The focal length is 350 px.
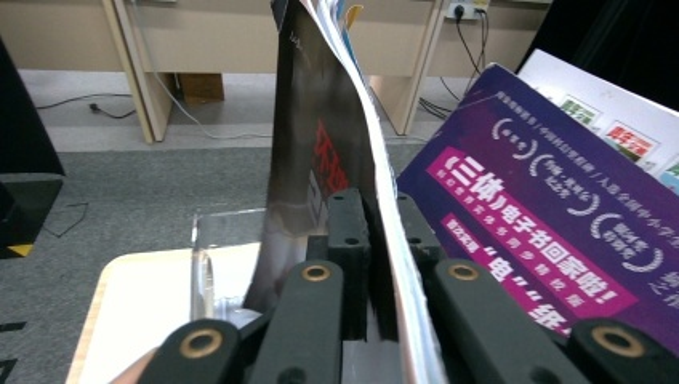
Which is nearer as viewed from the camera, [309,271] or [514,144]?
[309,271]

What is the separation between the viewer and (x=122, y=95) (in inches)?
69.81

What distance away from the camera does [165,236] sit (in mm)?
1180

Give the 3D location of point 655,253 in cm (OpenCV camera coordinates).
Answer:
(13.3, 2.6, 14.3)

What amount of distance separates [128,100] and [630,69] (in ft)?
6.966

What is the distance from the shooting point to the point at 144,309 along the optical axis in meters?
0.330

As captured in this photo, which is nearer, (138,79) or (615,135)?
(615,135)

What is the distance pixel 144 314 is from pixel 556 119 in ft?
1.201

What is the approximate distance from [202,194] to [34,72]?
4.467ft

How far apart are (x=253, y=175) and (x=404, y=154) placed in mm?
728

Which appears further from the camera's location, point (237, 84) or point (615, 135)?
point (237, 84)

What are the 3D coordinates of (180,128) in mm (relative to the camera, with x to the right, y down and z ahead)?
(-739, -298, 1626)

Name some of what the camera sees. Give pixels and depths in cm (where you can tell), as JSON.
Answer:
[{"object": "clear stand", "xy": [208, 258]}, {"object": "purple-covered book", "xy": [546, 216], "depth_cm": 17.8}]

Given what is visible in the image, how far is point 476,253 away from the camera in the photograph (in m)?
0.203

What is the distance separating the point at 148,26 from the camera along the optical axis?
122.4 cm

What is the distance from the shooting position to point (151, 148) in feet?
4.936

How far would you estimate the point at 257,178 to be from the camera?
144.9 centimetres

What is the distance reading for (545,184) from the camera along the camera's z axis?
0.182m
